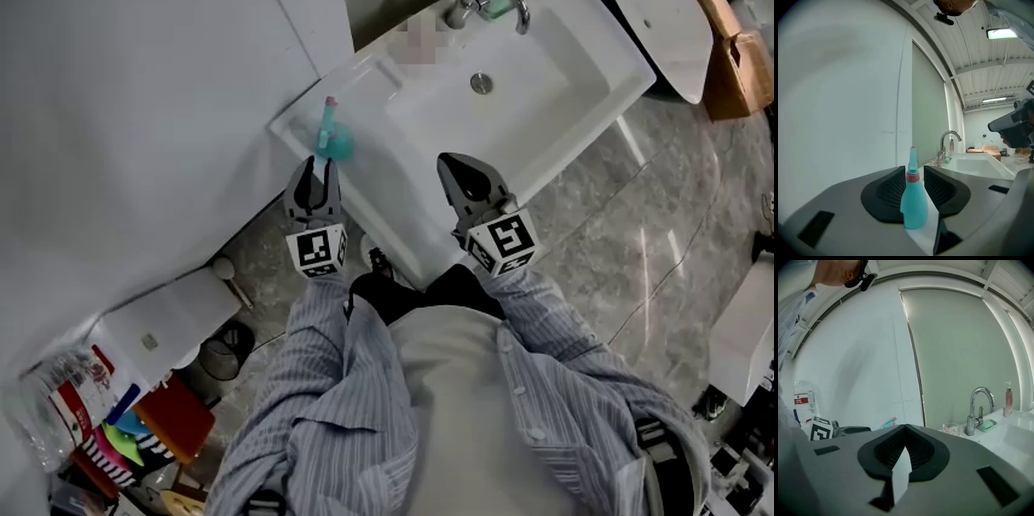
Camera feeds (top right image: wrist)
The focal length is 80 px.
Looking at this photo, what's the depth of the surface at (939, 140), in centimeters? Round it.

104 centimeters

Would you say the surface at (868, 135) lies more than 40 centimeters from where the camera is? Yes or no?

no

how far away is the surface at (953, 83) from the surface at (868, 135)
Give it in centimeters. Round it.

293 centimeters

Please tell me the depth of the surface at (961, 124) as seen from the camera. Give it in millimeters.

2199 millimeters

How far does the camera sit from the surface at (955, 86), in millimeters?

2138 millimeters

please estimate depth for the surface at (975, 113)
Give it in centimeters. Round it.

314 centimeters

